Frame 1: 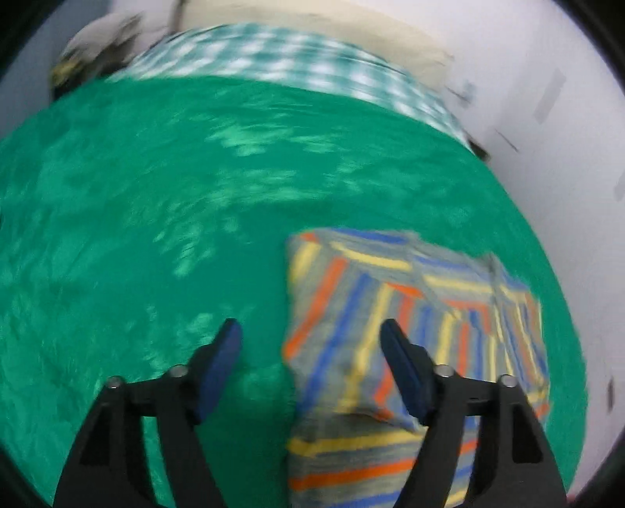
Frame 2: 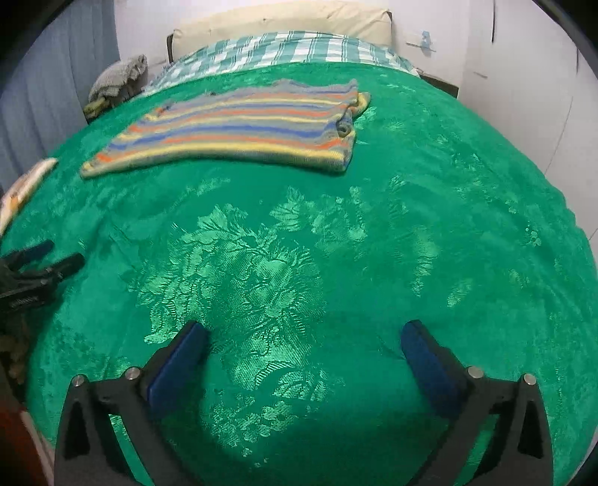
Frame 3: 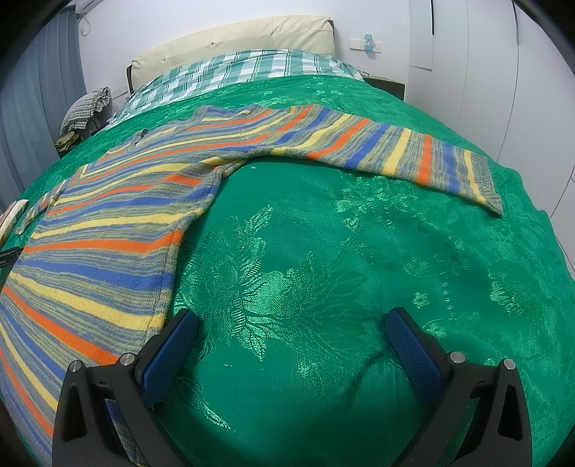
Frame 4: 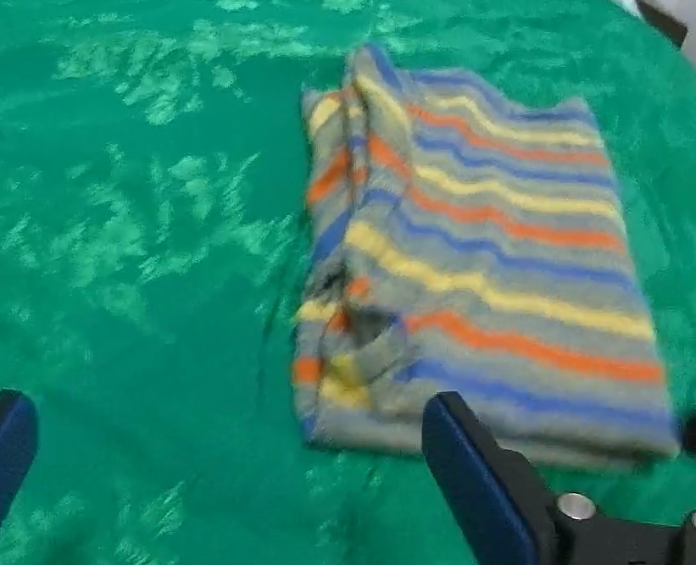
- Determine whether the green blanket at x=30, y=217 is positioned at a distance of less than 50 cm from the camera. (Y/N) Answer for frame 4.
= Y
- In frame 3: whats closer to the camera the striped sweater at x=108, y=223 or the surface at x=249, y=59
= striped sweater at x=108, y=223
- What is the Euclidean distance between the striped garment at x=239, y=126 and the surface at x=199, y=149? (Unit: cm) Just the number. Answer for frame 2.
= 6
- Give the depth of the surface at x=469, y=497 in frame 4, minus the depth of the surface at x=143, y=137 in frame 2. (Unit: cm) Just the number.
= -16
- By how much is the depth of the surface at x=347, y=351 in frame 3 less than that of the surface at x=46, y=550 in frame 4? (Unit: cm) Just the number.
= 7
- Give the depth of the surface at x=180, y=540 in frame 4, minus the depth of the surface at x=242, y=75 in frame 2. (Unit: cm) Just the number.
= -40
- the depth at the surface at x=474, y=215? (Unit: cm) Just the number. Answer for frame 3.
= 13
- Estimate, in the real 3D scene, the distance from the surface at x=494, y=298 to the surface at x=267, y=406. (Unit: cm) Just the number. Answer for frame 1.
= 33
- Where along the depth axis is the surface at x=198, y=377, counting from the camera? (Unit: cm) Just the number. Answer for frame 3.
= 8
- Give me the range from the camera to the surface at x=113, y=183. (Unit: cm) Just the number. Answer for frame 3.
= 22
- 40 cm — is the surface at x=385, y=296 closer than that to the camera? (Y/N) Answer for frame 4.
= Y
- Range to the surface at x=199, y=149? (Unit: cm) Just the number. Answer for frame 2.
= 19
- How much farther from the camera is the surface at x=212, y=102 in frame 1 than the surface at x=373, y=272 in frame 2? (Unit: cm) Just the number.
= 32
